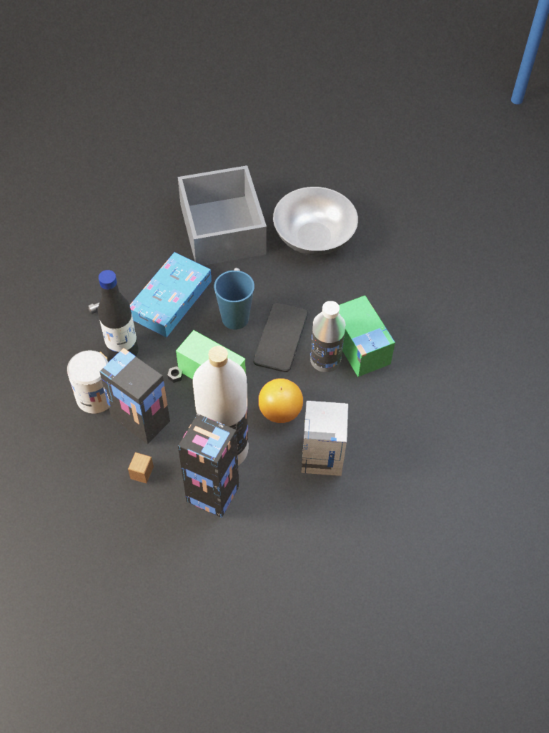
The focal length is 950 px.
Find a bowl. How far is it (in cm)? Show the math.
Position in the image: (315, 220)
Opposite edges: (273, 221), (357, 221)
Size in pixels = 357 − 273 = 84 px
Actual size ≈ 17.8 cm
Distance from the camera = focal length × actual size / size in pixels = 950 × 17.8 / 84 = 201.3 cm
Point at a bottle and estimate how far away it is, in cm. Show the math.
Position in the image: (327, 338)
Opposite edges: (312, 335), (343, 338)
Size in pixels = √((343 − 312)² + (338 − 335)²) = 31 px
Actual size ≈ 5.7 cm
Distance from the camera = focal length × actual size / size in pixels = 950 × 5.7 / 31 = 174.7 cm
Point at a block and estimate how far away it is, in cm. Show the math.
Position in the image: (141, 467)
Opposite edges: (136, 480), (144, 455)
Size in pixels = √((144 − 136)² + (480 − 455)²) = 26 px
Actual size ≈ 4.9 cm
Distance from the camera = focal length × actual size / size in pixels = 950 × 4.9 / 26 = 179.0 cm
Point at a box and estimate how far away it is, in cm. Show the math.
Position in the image: (324, 438)
Opposite edges: (303, 436), (346, 439)
Size in pixels = √((346 − 303)² + (439 − 436)²) = 43 px
Actual size ≈ 7.3 cm
Distance from the camera = focal length × actual size / size in pixels = 950 × 7.3 / 43 = 161.3 cm
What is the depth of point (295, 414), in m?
1.738
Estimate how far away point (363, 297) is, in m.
1.846
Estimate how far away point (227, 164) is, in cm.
214.3
